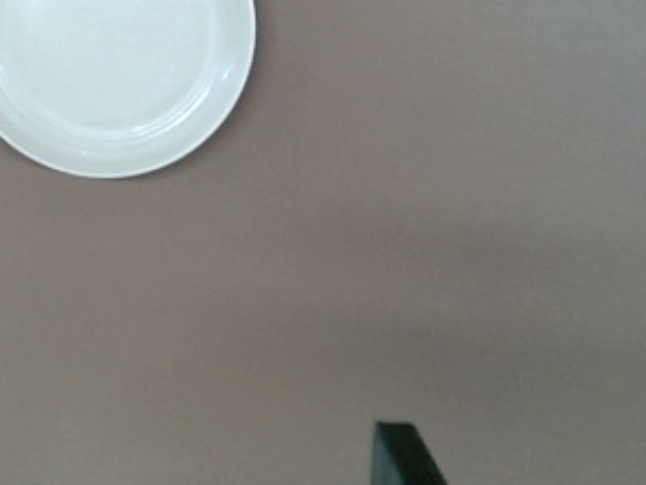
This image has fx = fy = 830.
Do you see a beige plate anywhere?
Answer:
Yes
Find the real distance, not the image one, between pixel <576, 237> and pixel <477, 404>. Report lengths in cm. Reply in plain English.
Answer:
Pixel <576, 237> and pixel <477, 404> are 14.3 centimeters apart.
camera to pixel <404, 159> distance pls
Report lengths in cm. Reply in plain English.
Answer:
Looking through the camera, pixel <404, 159> is about 59.6 centimeters away.
